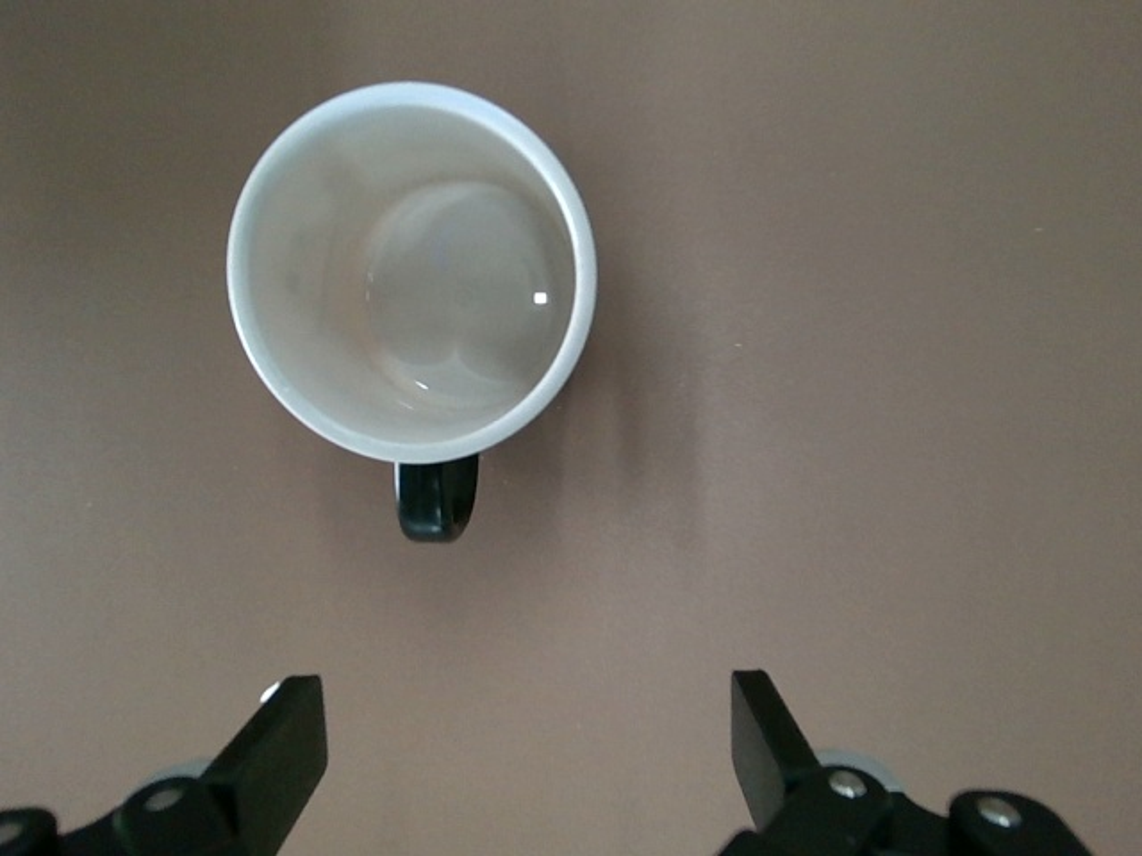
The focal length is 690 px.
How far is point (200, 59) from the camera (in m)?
0.251
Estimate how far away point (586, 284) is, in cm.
18.4
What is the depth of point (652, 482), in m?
0.268
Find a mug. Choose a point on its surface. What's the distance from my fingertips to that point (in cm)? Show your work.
Where the fingertips would meet: pixel (529, 682), depth ≈ 16.4 cm
Mug: pixel (411, 254), depth ≈ 25.9 cm
Forward = object depth − fingertip depth = 25.9 − 16.4 = 9.5 cm
Right of the fingertips ≈ -5.1 cm
Down from the fingertips ≈ -12.6 cm
Distance = √(forward² + right² + down²) = √(9.5² + (-5.1)² + (-12.6)²) = 16.6 cm
